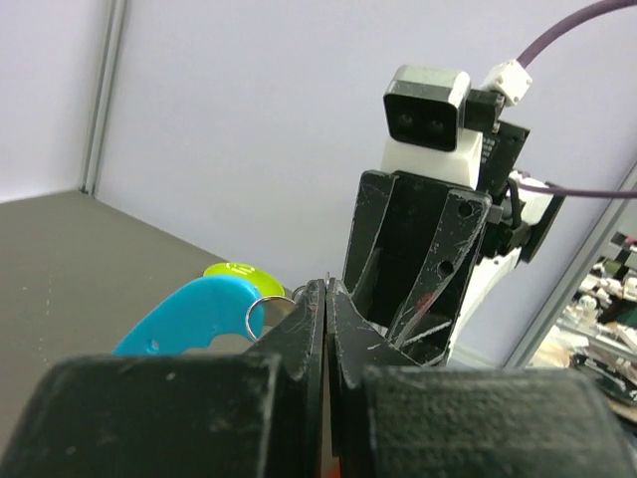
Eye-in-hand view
camera range to the cyan tag at (194, 314) (inches)	6.4
foreground pick, point (67, 112) vs point (391, 316)	point (391, 316)
the cyan tag at (194, 314)–point (213, 173) distance (inches)	28.0
closest between point (553, 302) and point (394, 453)	point (394, 453)
point (221, 180) vs point (494, 409) nearer camera	point (494, 409)
point (213, 173) z distance from camera (inches)	32.7
